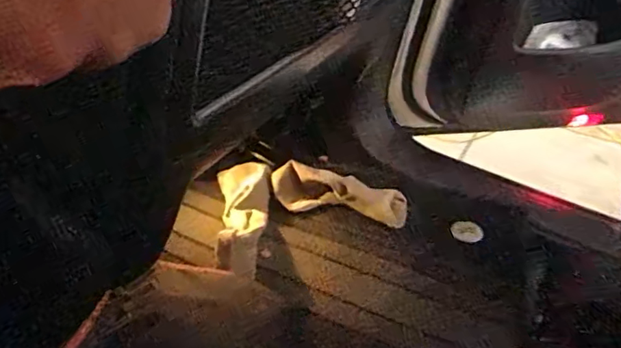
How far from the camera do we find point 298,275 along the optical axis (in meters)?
0.677

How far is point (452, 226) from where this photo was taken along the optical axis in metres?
0.783

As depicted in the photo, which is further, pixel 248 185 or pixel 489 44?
pixel 489 44

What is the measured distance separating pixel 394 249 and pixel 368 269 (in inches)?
2.23

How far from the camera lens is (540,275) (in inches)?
28.31

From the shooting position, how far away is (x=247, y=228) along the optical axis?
688 millimetres

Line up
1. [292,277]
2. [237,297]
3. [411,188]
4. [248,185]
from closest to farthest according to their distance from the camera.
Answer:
[237,297] → [292,277] → [248,185] → [411,188]

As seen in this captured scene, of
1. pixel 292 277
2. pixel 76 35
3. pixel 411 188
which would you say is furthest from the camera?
pixel 411 188

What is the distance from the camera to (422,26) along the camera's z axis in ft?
2.952

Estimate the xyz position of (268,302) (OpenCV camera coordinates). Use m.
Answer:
(-0.049, 0.150, 0.626)

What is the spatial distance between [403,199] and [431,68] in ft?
0.874

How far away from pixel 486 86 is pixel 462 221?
22.8cm

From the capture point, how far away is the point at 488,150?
1.857 meters

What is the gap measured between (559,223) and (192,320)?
552 mm

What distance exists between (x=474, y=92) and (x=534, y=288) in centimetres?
32.9

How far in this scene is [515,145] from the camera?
1832mm

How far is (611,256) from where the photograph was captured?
717 mm

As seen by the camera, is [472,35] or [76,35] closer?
[76,35]

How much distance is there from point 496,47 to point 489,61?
0.076ft

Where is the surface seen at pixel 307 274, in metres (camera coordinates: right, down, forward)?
(-0.004, 0.127, 0.682)

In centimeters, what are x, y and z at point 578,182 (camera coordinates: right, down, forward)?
(87.1, 2.9, 176.7)

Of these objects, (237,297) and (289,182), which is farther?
(289,182)

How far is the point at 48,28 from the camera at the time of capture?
13.8 centimetres
